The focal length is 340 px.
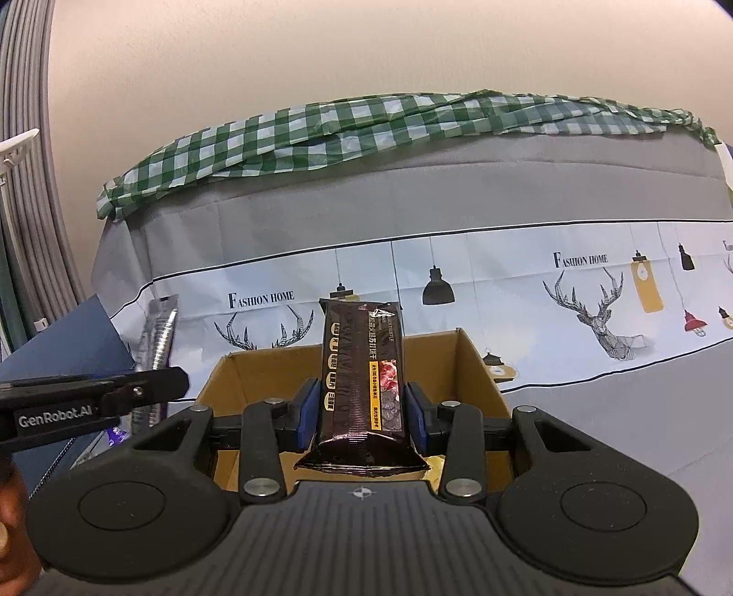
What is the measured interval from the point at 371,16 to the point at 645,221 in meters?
0.771

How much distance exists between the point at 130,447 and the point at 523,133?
70.9cm

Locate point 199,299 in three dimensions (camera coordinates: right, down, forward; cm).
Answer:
(-31.5, -1.5, 61.1)

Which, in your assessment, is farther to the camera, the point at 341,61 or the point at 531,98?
the point at 341,61

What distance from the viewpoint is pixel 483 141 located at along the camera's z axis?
1.824 ft

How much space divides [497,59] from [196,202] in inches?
29.43

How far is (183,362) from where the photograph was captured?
603 millimetres

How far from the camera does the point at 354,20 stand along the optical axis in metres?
0.591

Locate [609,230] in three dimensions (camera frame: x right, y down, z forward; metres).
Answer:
(0.495, -0.154, 0.548)

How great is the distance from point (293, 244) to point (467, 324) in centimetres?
33.6

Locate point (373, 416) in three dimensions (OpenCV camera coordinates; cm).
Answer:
(0.4, 4.0, 12.0)

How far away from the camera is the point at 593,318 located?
52.5 cm

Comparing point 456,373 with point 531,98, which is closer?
point 456,373

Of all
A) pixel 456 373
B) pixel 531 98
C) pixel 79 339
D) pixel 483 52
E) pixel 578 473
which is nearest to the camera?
pixel 578 473

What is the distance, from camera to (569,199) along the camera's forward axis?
558 mm

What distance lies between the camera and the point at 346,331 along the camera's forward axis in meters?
0.157

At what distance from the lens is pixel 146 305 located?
0.564 m

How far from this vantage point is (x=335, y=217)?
593 mm

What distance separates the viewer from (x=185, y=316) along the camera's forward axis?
61.8cm

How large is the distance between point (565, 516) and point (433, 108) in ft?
2.163

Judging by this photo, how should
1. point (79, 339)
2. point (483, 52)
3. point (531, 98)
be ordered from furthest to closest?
point (483, 52), point (531, 98), point (79, 339)

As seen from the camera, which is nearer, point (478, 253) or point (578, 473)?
point (578, 473)

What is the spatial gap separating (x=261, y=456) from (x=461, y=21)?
2.992 feet
